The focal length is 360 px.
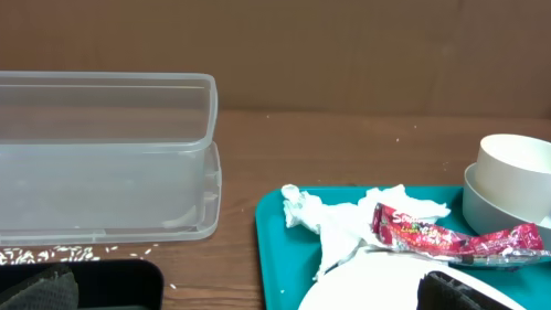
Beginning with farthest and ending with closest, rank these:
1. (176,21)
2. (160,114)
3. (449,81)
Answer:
(449,81)
(176,21)
(160,114)

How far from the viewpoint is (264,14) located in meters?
0.543

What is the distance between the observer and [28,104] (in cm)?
42.8

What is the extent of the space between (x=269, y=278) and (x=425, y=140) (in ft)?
1.224

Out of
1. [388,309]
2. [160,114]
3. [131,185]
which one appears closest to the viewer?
[388,309]

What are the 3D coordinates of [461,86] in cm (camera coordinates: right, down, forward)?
(31.5, -11.7, 63.4)

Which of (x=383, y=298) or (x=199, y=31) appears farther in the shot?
(x=199, y=31)

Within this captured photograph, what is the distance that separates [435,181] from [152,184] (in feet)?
1.133

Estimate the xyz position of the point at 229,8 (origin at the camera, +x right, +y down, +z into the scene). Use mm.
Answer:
(-70, -219, 533)

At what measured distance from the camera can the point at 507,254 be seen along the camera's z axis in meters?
0.303

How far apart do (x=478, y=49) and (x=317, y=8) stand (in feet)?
0.907

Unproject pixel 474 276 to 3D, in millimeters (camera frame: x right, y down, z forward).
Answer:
(173, 106, 323)

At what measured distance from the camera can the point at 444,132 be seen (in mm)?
591

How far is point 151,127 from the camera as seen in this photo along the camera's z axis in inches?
18.57

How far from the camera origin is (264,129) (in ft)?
1.834

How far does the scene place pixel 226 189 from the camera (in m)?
0.418

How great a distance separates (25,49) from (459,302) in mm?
693

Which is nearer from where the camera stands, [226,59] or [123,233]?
[123,233]

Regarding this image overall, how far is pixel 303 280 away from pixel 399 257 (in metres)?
0.081

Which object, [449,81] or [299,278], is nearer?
[299,278]

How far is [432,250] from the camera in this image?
30.6cm

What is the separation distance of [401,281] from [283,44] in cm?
40.0

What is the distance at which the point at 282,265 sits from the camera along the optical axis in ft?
1.041
